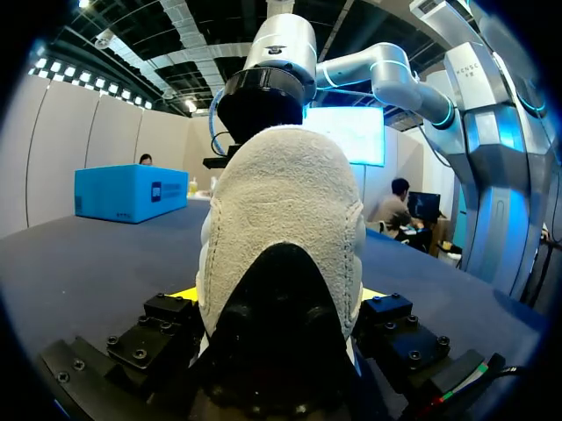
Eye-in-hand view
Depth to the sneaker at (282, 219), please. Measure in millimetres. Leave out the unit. 65
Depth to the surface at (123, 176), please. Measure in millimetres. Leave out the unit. 316
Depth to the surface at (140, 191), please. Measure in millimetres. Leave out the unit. 350
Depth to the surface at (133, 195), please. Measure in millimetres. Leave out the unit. 329
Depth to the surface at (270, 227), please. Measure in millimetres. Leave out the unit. 65
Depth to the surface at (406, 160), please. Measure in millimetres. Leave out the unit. 2190
